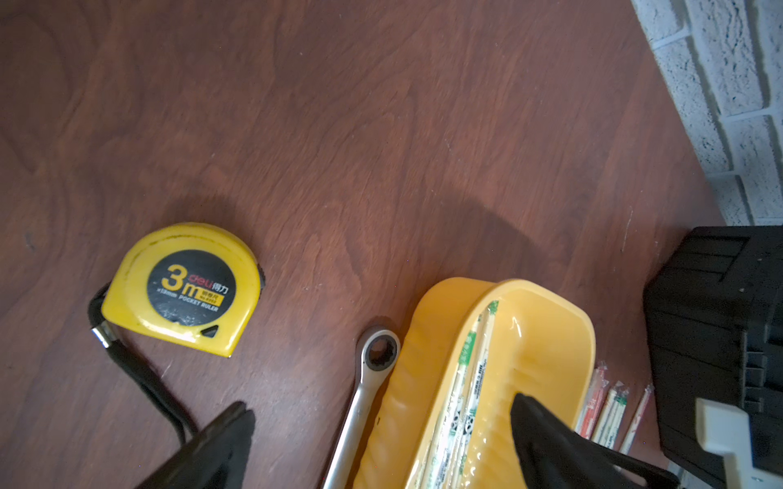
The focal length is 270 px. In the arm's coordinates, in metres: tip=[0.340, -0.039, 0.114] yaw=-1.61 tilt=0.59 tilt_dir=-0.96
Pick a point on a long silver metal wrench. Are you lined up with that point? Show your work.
Long silver metal wrench: at (379, 342)
Going straight down, the gripper lands at: (317, 310)
Error right in the picture ≈ 0.045 m
Error up in the picture ≈ -0.029 m
Picture right, in the arm's axes = (cos(yaw), sin(yaw)) = (cos(-1.61), sin(-1.61)) = (-0.039, -0.999)
Picture up, in the arm's axes = (-sin(yaw), cos(yaw)) = (0.999, -0.039)
Move = error right · picture right + error up · picture up = 0.045 · (-0.039, -0.999) + (-0.029) · (0.999, -0.039) = (-0.031, -0.044) m
New position = tip + move = (0.340, -0.039) + (-0.031, -0.044) = (0.309, -0.083) m
Length of the move = √((-0.031)² + (-0.044)²) = 0.054 m
Lined up (within 0.02 m)? 0.054 ≥ 0.02, so no
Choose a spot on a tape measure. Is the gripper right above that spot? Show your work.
Tape measure: at (186, 286)
Going straight down, the gripper lands at: (317, 310)
Error right in the picture ≈ -0.065 m
Error up in the picture ≈ 0.030 m
Picture right, in the arm's axes = (cos(yaw), sin(yaw)) = (cos(-1.61), sin(-1.61)) = (-0.039, -0.999)
Picture up, in the arm's axes = (-sin(yaw), cos(yaw)) = (0.999, -0.039)
Move = error right · picture right + error up · picture up = -0.065 · (-0.039, -0.999) + 0.030 · (0.999, -0.039) = (0.033, 0.064) m
New position = tip + move = (0.340, -0.039) + (0.033, 0.064) = (0.373, 0.025) m
Length of the move = √(0.033² + 0.064²) = 0.072 m
Lined up (within 0.02 m)? 0.072 ≥ 0.02, so no
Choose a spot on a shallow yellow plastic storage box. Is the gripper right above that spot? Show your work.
Shallow yellow plastic storage box: at (542, 347)
Going straight down, the gripper lands at: (317, 310)
Error right in the picture ≈ 0.189 m
Error up in the picture ≈ -0.053 m
Picture right, in the arm's axes = (cos(yaw), sin(yaw)) = (cos(-1.61), sin(-1.61)) = (-0.039, -0.999)
Picture up, in the arm's axes = (-sin(yaw), cos(yaw)) = (0.999, -0.039)
Move = error right · picture right + error up · picture up = 0.189 · (-0.039, -0.999) + (-0.053) · (0.999, -0.039) = (-0.060, -0.187) m
New position = tip + move = (0.340, -0.039) + (-0.060, -0.187) = (0.280, -0.226) m
Length of the move = √((-0.060)² + (-0.187)²) = 0.196 m
Lined up (within 0.02 m)? 0.196 ≥ 0.02, so no
